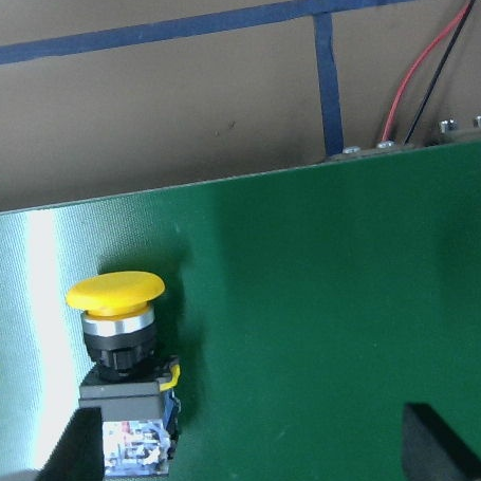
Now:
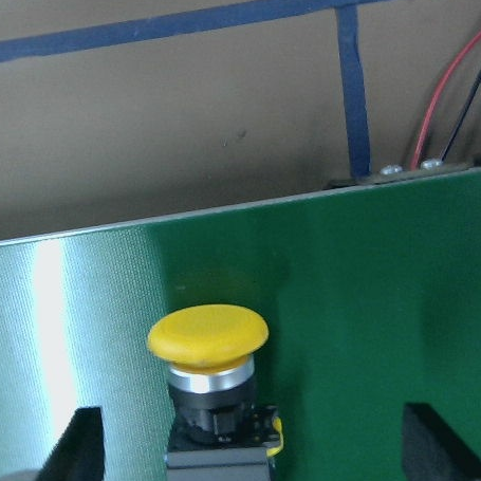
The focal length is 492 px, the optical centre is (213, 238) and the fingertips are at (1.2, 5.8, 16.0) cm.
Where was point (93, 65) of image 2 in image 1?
[102, 63]
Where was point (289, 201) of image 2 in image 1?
[264, 175]
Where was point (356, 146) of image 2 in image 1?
[331, 135]
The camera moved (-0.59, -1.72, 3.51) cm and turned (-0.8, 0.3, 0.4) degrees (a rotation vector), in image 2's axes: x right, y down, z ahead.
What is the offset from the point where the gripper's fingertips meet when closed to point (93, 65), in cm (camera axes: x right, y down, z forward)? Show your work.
In image 1: (102, 63)
Lens distortion: small
Without the rotation = (102, 63) rotated by (0.8, -0.3, -0.4) degrees = (97, 56)
Disparity in y = 56 − 65 = -9 px, too small to triangulate
Depth by eye ≈ 24.3 cm
Right of the camera = (x − centre x) × depth ÷ focal length = (93 − 213) × 24.3 ÷ 492 = -5.9 cm
Down from the camera = (y − centre y) × depth ÷ focal length = (65 − 238) × 24.3 ÷ 492 = -8.5 cm
From the fingertips = (right, down, depth) − fingertips = (-5.9, -8.5, 24.3) − (1.2, 5.8, 16.0) = (-7.1, -14.3, 8.3) cm
Between the fingers? no
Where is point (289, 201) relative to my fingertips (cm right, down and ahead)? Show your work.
In image 1: (264, 175)
Lens distortion: small
Without the rotation = (264, 175) rotated by (0.8, -0.3, -0.4) degrees = (261, 168)
Disparity in y = 168 − 201 = -33 px
Pixels from centre = 168 − 238 = -70 px
Depth = (focal length × move down − pixels from centre × move ahead) ÷ disparity = (492 × (-1.72) − (-70) × 3.51) ÷ (-33) = (-846.24 − (-245.7)) ÷ (-33) = -600.54 ÷ (-33) = 18.2 cm
Right of the camera = (x − centre x) × depth ÷ focal length = (289 − 213) × 18.2 ÷ 492 = 2.8 cm
Down from the camera = (y − centre y) × depth ÷ focal length = (201 − 238) × 18.2 ÷ 492 = -1.4 cm
From the fingertips = (right, down, depth) − fingertips = (2.8, -1.4, 18.2) − (1.2, 5.8, 16.0) = (1.6, -7.2, 2.2) cm
Between the fingers? no
